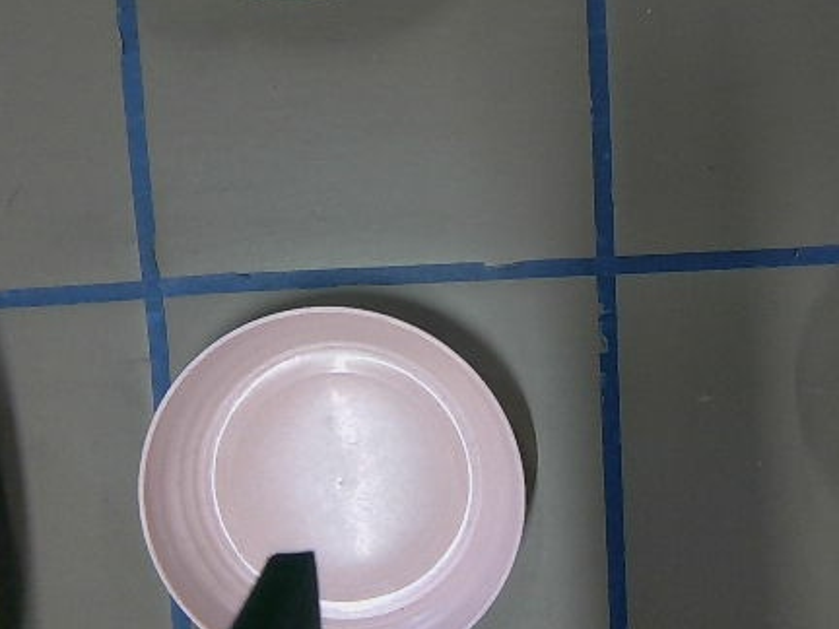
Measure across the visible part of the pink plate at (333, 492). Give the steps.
Physical size ≈ 20.4 cm
Opposite edges: (152, 423), (515, 556)
Size in pixels = √((515 - 152)² + (556 - 423)²) = 387 px
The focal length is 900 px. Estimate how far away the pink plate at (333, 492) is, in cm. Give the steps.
Depth = focal length · physical size / size in pixels = 900 · 20.4 / 387 = 47.4 cm
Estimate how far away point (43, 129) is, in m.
0.480
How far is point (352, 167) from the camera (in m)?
0.481
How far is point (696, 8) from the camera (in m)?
0.470
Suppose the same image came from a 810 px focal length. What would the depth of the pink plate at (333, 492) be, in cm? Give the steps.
Depth = focal length · physical size / size in pixels = 810 · 20.4 / 387 = 42.7 cm
